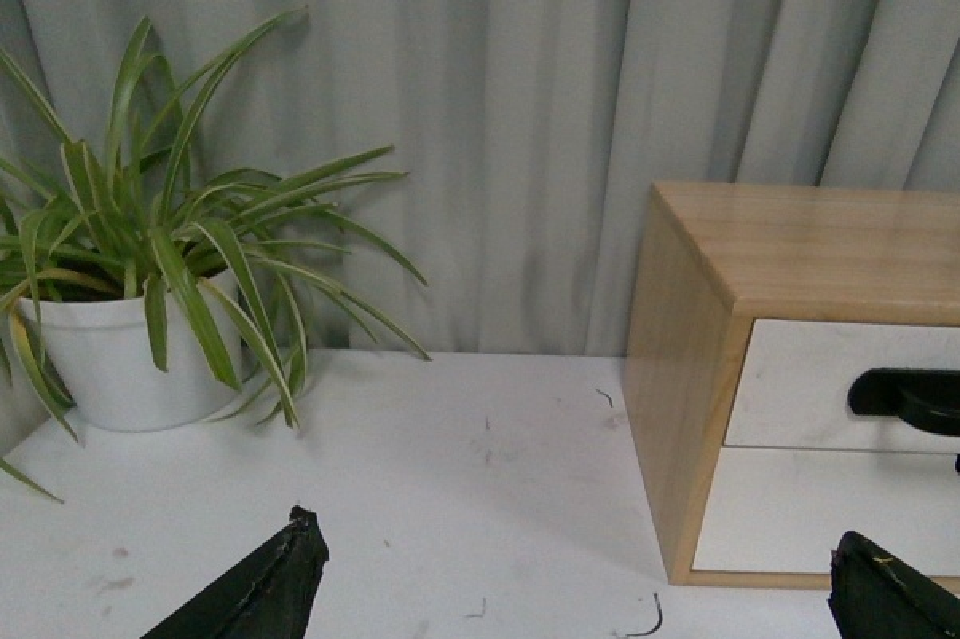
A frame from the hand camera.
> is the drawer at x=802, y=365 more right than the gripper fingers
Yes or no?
Yes
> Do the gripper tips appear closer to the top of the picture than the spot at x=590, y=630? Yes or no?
Yes
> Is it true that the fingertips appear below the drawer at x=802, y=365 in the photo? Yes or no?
Yes
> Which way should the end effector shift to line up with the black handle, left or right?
Right
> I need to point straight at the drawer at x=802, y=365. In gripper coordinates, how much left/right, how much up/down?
15 centimeters right / 9 centimeters down
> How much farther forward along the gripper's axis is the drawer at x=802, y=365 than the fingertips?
Approx. 22 centimeters
